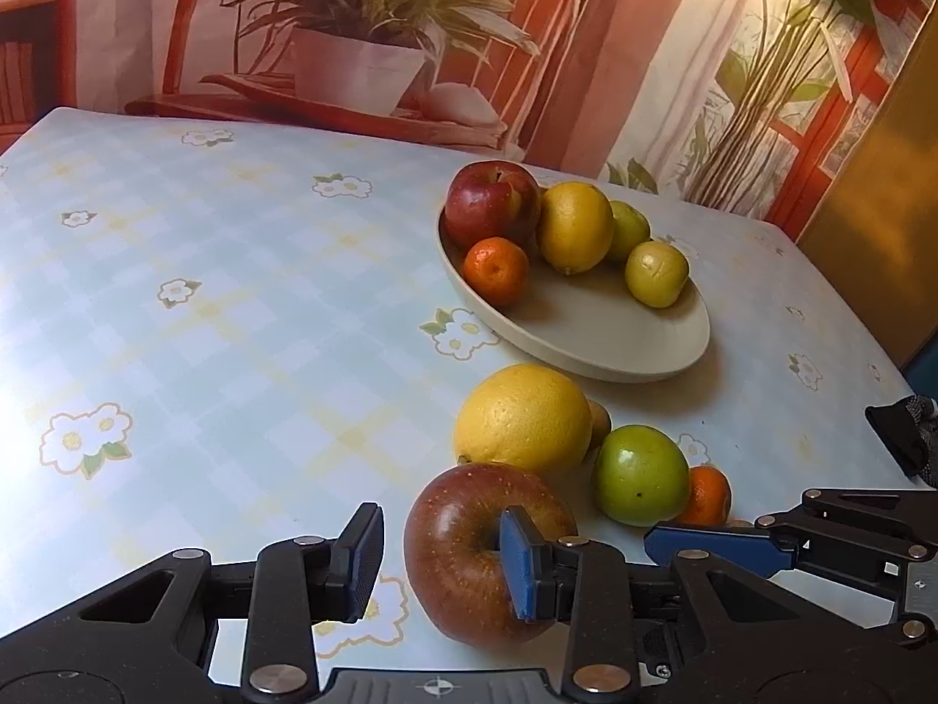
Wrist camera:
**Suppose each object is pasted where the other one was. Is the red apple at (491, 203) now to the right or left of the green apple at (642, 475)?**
right

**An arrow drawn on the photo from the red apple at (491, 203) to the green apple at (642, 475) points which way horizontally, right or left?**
right

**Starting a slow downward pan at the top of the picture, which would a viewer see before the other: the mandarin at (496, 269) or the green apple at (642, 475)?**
the mandarin

